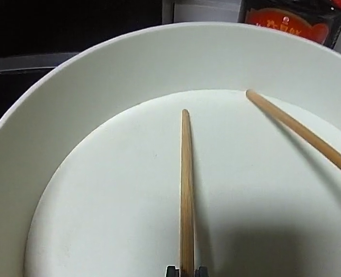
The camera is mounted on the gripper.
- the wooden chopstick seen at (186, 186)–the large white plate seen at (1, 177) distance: 10.3 cm.
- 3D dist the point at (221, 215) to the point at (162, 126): 7.7 cm.
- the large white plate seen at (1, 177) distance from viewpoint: 13.9 cm.
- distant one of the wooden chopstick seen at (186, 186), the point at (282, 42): The point at (282, 42).
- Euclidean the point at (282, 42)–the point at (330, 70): 4.2 cm.
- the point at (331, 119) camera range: 21.6 cm.
